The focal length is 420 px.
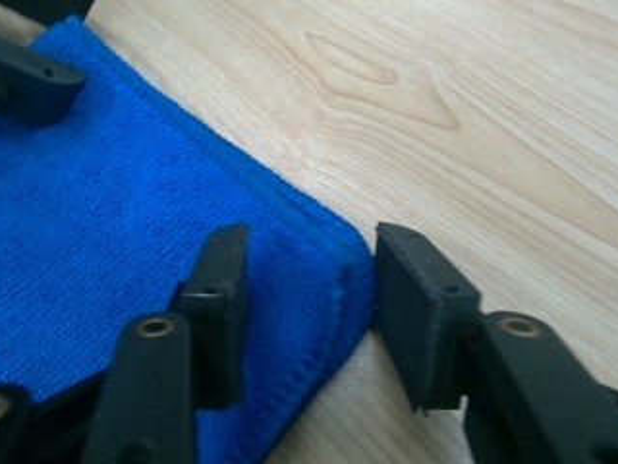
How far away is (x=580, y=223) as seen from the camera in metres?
0.121

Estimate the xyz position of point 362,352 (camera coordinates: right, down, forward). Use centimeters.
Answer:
(1.3, 2.9, 10.3)

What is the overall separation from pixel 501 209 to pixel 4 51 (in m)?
0.150

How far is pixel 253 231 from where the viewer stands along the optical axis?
0.097 metres

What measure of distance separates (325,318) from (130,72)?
0.098 m

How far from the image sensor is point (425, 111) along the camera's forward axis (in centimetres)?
13.5

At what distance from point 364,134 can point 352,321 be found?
2.59 inches

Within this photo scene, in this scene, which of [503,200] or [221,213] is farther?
[503,200]

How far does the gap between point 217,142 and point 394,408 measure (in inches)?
3.19

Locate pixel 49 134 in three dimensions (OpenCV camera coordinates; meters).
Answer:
(-0.076, -0.029, 0.117)

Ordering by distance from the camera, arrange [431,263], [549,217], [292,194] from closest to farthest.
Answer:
[431,263], [292,194], [549,217]

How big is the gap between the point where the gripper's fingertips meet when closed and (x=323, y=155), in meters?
0.035

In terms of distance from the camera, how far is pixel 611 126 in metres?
0.133

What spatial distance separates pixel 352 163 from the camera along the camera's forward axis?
0.422 ft

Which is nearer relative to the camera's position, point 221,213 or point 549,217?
point 221,213

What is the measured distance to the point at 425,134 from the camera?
132 mm

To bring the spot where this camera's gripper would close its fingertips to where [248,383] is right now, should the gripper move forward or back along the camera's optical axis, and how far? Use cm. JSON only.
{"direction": "back", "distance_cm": 2.6}

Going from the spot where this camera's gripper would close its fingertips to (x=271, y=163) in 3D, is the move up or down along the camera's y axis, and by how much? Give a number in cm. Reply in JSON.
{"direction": "up", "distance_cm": 2.8}

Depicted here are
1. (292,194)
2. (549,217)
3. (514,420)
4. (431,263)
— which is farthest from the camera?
(549,217)

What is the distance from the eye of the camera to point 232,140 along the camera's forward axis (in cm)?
13.2

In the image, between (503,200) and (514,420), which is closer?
(514,420)

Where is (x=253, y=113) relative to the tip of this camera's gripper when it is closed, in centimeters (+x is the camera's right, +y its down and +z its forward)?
(-1.8, -4.5, 2.3)

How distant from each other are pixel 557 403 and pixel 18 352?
0.333ft

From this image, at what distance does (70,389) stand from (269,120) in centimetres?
9.8

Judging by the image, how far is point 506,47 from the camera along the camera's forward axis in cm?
14.5

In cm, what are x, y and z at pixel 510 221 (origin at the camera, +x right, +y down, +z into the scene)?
(5.6, -0.3, 12.1)

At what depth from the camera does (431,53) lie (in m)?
0.144
